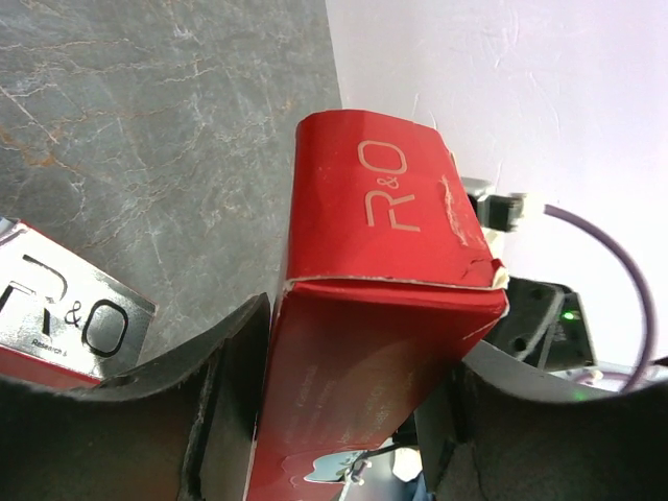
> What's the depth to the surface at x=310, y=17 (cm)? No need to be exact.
approximately 65 centimetres
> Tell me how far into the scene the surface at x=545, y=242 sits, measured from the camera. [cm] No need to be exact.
approximately 77 centimetres
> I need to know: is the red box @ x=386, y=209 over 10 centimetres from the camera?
no
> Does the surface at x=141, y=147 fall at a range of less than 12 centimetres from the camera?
no
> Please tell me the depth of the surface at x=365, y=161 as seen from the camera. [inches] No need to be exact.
approximately 4 inches
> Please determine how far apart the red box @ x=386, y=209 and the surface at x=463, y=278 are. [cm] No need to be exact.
approximately 2 centimetres
